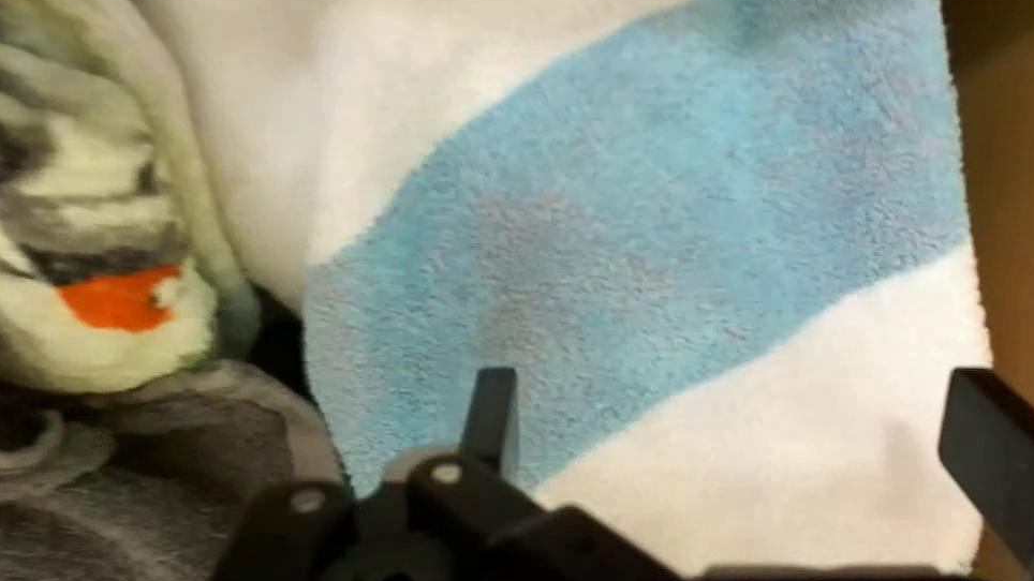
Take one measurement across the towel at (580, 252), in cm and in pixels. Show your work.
Actual span ~ 21.0 cm
Opposite edges: (238, 252), (971, 252)
Span in the image = 971 - 238 = 733 px
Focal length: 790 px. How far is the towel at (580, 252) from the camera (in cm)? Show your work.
Depth = focal length * actual span / span in the image = 790 * 21.0 / 733 = 22.6 cm
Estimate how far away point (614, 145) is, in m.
0.212
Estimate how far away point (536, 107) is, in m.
0.209
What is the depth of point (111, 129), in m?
0.166
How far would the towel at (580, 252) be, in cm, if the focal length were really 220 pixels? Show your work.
Depth = focal length * actual span / span in the image = 220 * 21.0 / 733 = 6.3 cm
